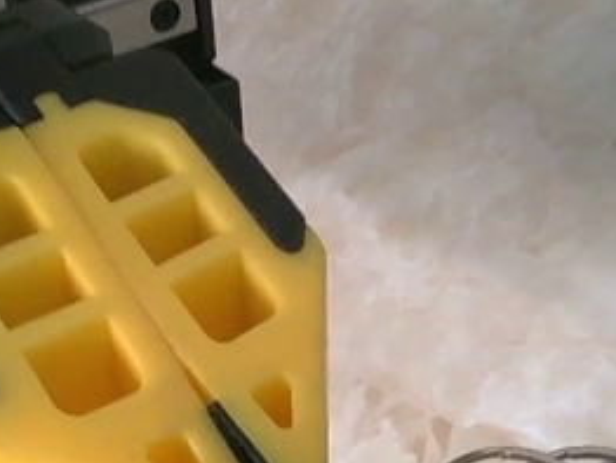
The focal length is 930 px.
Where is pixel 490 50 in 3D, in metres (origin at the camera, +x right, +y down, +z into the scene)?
(0.075, -0.075, 0.402)

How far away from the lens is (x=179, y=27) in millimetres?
164

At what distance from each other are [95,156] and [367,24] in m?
0.380

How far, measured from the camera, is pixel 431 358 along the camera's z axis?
1.074 feet

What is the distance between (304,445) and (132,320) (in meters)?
0.024

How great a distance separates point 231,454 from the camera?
99 millimetres

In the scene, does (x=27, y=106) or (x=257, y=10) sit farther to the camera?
(x=257, y=10)

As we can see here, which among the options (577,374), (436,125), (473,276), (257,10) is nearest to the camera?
(577,374)

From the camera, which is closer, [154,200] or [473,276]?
[154,200]

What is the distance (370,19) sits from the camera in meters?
0.485

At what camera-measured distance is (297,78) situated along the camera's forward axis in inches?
19.89

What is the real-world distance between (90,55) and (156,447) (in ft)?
0.197

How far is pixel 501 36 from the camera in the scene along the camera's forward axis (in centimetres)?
40.2

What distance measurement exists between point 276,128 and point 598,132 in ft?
0.654

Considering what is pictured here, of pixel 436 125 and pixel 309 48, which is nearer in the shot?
pixel 436 125

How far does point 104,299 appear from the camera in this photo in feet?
0.347

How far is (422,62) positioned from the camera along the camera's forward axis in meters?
0.431

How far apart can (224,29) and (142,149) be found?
1.652ft

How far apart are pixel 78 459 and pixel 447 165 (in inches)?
11.83

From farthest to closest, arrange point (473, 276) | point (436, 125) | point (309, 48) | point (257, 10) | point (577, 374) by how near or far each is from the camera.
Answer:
point (257, 10), point (309, 48), point (436, 125), point (473, 276), point (577, 374)

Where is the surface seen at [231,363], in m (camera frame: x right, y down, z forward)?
(-0.009, 0.015, 0.104)

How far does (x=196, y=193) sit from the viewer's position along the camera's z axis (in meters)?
0.118

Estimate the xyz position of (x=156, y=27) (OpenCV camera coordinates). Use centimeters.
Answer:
(-2.6, -3.5, 16.2)
